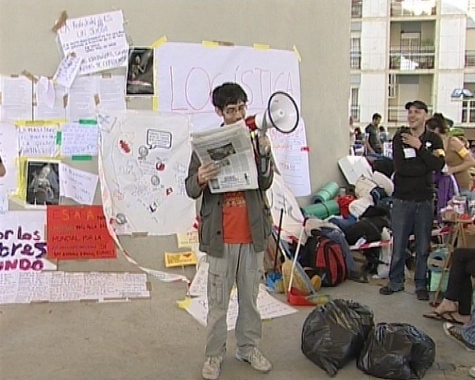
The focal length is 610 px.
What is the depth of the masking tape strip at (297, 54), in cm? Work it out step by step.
Edge pixels: (293, 45), (301, 61)
Actual size ≈ 16.7 cm
Size in the image = √((301 - 293)² + (61 - 45)²) = 18 px
Distance from the camera = focal length · actual size / size in the image = 610 · 16.7 / 18 = 565.9 cm
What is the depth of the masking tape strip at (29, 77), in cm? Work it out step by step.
Edge pixels: (22, 71), (37, 81)
Actual size ≈ 14.3 cm
Size in the image = √((37 - 22)² + (81 - 71)²) = 18 px
Distance from the camera = focal length · actual size / size in the image = 610 · 14.3 / 18 = 484.6 cm
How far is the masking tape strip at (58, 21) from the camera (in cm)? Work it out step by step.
Edge pixels: (66, 11), (53, 32)
Actual size ≈ 19.8 cm
Size in the image = √((66 - 53)² + (32 - 11)²) = 25 px
Distance from the camera = focal length · actual size / size in the image = 610 · 19.8 / 25 = 483.1 cm
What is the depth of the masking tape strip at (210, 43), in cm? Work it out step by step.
Edge pixels: (201, 43), (219, 44)
Actual size ≈ 15.4 cm
Size in the image = √((219 - 201)² + (44 - 43)²) = 18 px
Distance from the camera = focal length · actual size / size in the image = 610 · 15.4 / 18 = 521.9 cm
